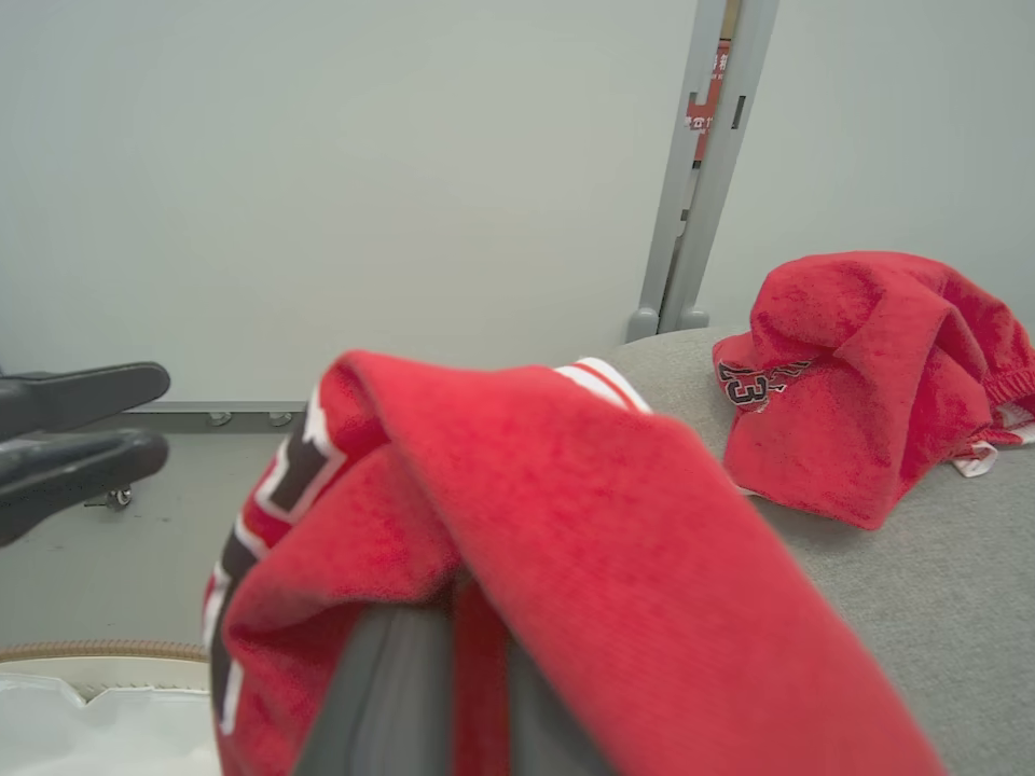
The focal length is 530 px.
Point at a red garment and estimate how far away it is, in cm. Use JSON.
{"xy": [884, 375], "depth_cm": 23.2}
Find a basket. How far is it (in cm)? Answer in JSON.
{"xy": [98, 666], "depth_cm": 42.5}
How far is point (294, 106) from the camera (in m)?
0.581
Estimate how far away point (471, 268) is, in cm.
69.1
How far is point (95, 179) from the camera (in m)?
0.622
